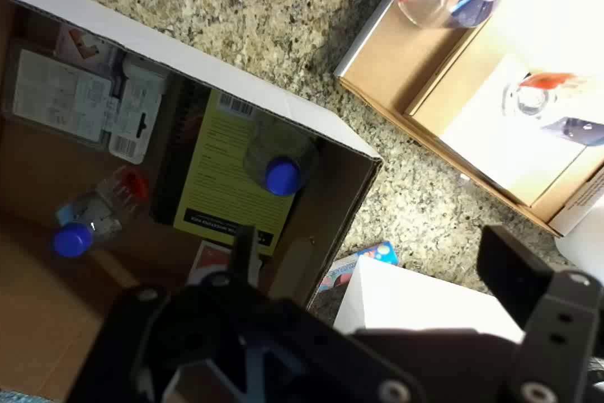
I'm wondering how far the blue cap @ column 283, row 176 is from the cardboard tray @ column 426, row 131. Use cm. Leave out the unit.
28.4
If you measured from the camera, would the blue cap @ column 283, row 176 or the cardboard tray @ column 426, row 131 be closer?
blue cap
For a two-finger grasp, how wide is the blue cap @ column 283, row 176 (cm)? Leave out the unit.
2.9
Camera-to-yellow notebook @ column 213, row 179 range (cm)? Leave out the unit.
52.4
